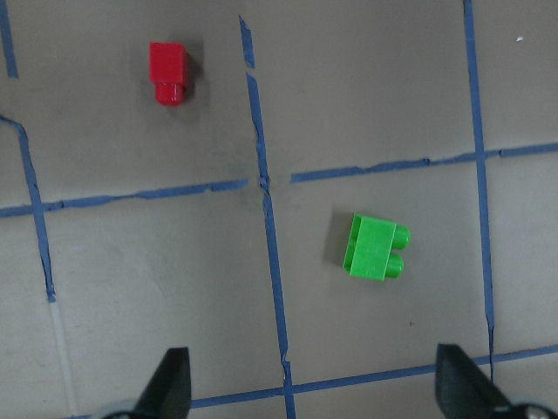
### Give me the range from the camera to point (399,241). (Unit: inches)
16.7

### How far is it from point (231,155) over to point (77,354), in inches?
10.8

### Give me the range from the camera to point (77,354). (Unit: inches)
17.4

### Now find how far point (399,241) is from point (537,359). (Unit: inches)
9.4

### What depth does the camera see point (315,194) at, in inches?
17.3

### What's the camera depth reading for point (24,127), in inches?
16.2

